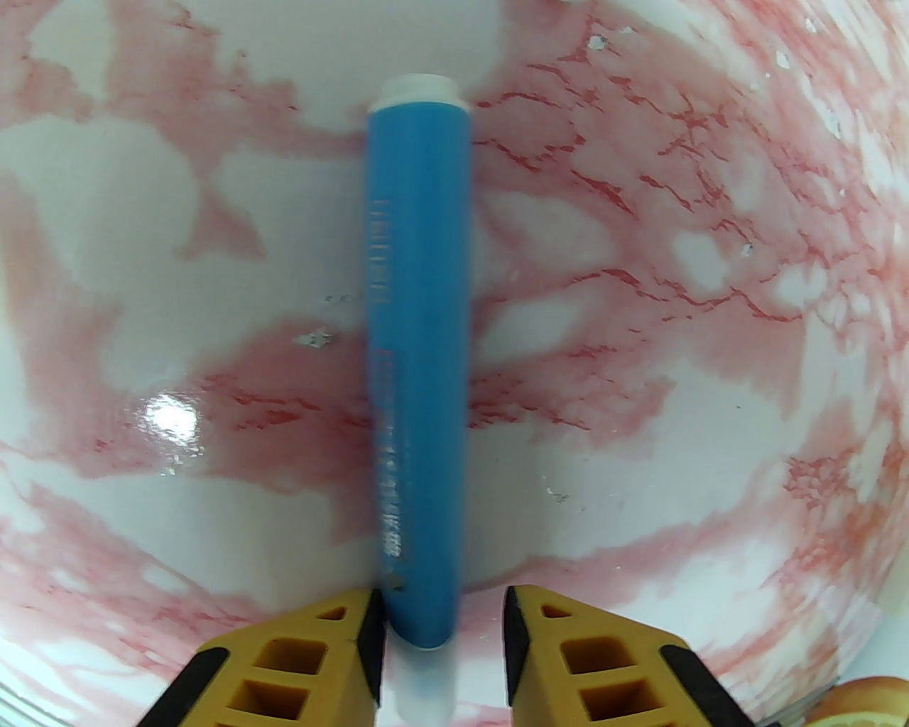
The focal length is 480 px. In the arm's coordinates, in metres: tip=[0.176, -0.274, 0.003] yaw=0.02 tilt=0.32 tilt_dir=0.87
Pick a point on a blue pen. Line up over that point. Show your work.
Blue pen: at (419, 356)
Going straight down, the gripper lands at: (417, 586)
Offset right in the image ~ -0.002 m
Offset up in the image ~ 0.052 m
Image right, in the arm's axes = (cos(yaw), sin(yaw)) = (cos(0.02), sin(0.02)) = (1.000, 0.020)
Image up, in the arm's axes = (-sin(yaw), cos(yaw)) = (-0.020, 1.000)
Move = offset right * image right + offset up * image up = -0.002 * (1.000, 0.020) + 0.052 * (-0.020, 1.000) = (-0.003, 0.052) m
New position = tip + move = (0.176, -0.274) + (-0.003, 0.052) = (0.173, -0.222) m
Distance to move = sqrt((-0.003)**2 + 0.052**2) = 0.052 m
Lined up to begin with (within 0.02 m)? 0.052 >= 0.02, so no
